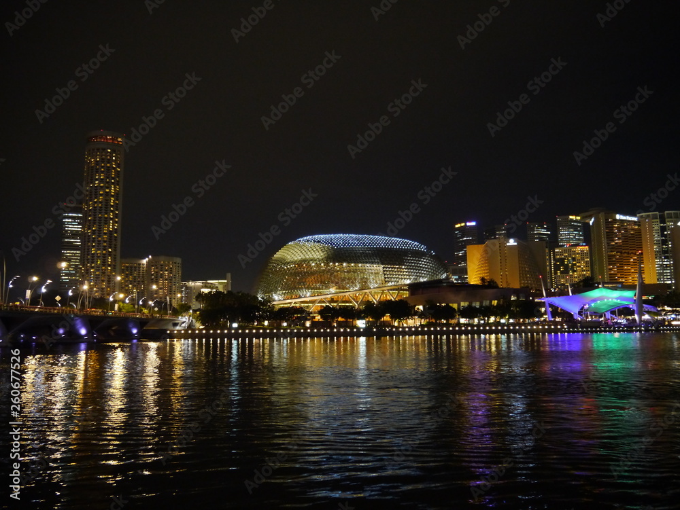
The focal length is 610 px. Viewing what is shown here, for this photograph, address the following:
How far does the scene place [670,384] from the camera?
87.4 feet

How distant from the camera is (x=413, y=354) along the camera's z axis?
48625 mm

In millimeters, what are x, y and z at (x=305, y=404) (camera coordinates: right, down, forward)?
(-1213, 5284, 21453)

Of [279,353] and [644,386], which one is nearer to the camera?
[644,386]

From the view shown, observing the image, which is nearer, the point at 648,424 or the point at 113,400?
the point at 648,424

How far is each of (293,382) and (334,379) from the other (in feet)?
6.82

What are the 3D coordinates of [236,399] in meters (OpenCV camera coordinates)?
(-3.96, 5.53, 23.20)

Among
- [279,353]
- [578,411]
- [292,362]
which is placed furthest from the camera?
[279,353]

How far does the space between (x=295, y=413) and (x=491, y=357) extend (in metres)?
28.3

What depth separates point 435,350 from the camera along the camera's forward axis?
55.3m

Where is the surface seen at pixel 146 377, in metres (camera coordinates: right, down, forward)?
(-10.07, 6.41, 31.61)

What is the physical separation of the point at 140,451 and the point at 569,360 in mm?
33005

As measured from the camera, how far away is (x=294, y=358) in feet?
150

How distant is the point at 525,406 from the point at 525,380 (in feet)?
27.3

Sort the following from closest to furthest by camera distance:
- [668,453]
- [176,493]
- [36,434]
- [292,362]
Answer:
[176,493] → [668,453] → [36,434] → [292,362]

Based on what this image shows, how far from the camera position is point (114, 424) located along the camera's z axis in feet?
59.3

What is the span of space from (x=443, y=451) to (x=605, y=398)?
36.7 feet

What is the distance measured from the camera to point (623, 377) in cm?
2942

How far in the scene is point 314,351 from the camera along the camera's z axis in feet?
184

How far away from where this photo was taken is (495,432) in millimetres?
16422

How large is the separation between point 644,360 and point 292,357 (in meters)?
25.0

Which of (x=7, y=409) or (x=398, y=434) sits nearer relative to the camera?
(x=398, y=434)

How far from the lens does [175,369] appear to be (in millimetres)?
36938
